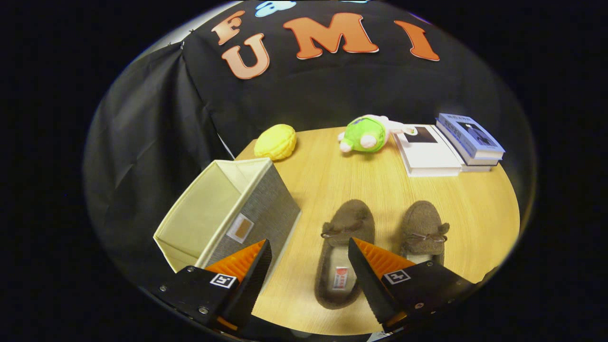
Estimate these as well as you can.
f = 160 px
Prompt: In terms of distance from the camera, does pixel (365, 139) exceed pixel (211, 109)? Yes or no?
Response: No.

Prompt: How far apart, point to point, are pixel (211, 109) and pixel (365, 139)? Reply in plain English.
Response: I get 0.973 m.

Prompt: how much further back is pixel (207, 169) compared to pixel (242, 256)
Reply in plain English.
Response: The gap is 0.205 m.

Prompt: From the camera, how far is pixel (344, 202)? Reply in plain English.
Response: 0.345 m or so.

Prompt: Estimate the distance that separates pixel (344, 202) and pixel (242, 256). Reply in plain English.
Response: Roughly 0.280 m.

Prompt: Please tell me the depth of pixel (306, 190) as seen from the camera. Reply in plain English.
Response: It's about 0.414 m away.

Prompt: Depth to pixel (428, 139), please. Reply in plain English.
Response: Estimated at 0.363 m.

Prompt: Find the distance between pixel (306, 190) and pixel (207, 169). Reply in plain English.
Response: About 0.257 m.

